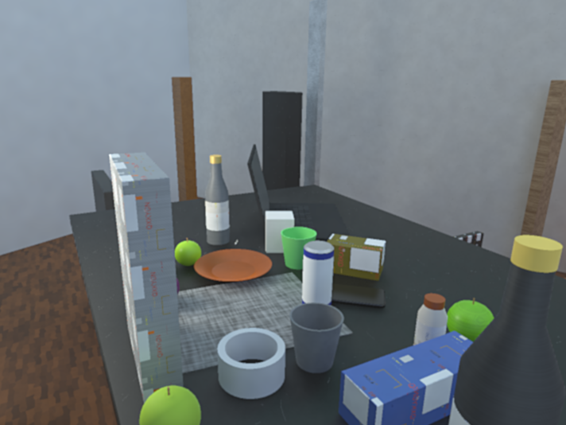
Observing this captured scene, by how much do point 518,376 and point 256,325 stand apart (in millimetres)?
483

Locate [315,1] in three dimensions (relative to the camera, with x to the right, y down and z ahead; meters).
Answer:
(0.146, -0.962, 1.927)

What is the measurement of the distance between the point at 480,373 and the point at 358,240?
0.63m

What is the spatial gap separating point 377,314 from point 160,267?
0.44m

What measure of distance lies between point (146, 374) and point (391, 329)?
16.39 inches

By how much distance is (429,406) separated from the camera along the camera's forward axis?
524 mm

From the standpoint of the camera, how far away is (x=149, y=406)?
47.3 centimetres

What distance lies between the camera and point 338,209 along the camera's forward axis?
56.31 inches

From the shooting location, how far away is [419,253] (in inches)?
42.28

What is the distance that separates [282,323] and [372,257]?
272 mm

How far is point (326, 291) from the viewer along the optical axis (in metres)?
0.75

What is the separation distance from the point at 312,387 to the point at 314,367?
0.03 metres

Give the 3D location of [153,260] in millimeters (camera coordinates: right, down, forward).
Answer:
(-157, 59, 507)

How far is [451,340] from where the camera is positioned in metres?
0.60

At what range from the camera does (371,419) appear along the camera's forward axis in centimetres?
48.6

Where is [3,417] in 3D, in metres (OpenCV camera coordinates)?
(-0.975, 0.715, 1.435)

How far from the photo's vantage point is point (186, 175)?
6.442ft

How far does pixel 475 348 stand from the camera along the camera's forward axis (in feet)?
1.13
